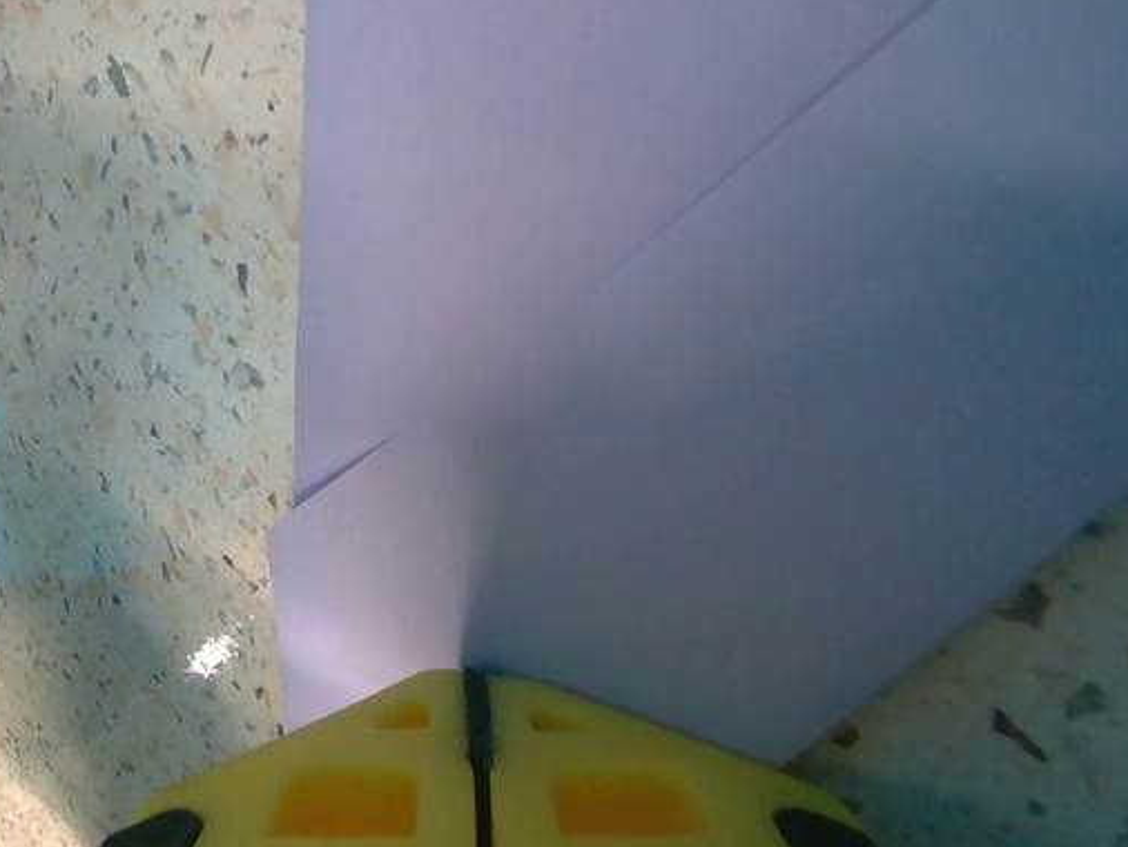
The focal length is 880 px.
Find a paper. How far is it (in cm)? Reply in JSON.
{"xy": [779, 451], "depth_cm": 6.4}
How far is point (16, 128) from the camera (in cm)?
12.0
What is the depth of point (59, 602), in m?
0.156
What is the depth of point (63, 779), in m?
0.180
